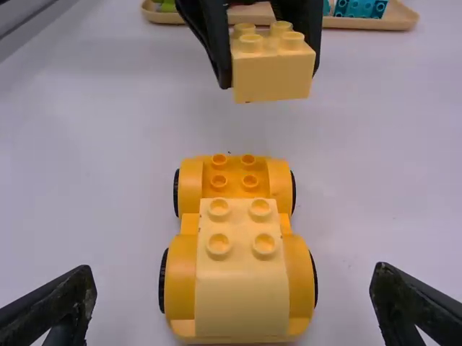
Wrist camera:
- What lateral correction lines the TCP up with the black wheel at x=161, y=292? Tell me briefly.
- Something like 2.7 centimetres to the left.
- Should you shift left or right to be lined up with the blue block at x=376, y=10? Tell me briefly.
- The blue block at x=376, y=10? right.
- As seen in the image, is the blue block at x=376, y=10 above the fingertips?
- Yes.
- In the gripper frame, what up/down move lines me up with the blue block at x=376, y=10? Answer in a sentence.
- Move the gripper 10.8 centimetres up.
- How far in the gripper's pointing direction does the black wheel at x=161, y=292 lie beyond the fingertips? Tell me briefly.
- The black wheel at x=161, y=292: 0.5 centimetres.
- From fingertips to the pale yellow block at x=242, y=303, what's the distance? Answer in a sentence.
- The gap is 0.9 centimetres.
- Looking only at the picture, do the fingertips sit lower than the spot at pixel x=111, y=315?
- No.
